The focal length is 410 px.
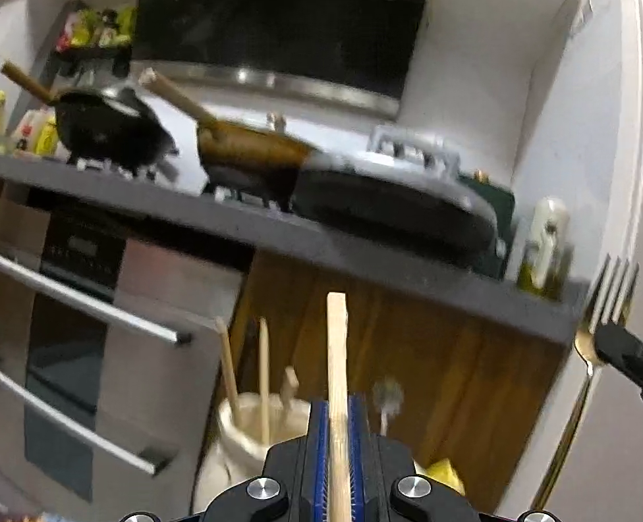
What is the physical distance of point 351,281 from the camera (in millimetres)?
507

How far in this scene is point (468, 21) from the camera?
0.955 meters

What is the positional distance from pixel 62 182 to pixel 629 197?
79.3 centimetres

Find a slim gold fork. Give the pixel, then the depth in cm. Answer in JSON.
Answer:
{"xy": [586, 347], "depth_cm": 17.7}

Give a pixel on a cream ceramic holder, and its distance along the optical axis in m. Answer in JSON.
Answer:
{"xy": [233, 453], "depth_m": 0.192}

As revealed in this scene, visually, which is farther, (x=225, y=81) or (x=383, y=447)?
(x=225, y=81)

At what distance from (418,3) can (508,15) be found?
0.250m

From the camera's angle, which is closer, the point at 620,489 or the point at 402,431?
the point at 620,489

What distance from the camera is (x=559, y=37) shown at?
2.591ft

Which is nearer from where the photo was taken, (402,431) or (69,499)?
(402,431)

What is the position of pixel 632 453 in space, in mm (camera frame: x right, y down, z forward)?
(359, 211, 324)

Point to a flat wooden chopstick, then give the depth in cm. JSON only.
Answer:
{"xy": [340, 435], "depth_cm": 10.9}

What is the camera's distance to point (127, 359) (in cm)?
54.8

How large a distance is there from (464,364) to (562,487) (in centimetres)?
20.2

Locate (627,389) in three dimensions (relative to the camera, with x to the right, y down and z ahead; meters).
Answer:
(0.340, 0.132, 0.339)

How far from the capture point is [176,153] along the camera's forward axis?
3.687 ft

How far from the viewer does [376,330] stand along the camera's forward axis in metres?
0.499

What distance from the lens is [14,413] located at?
23.05 inches

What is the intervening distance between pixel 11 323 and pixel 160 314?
14.11 inches

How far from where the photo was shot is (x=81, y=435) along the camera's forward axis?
1.685ft
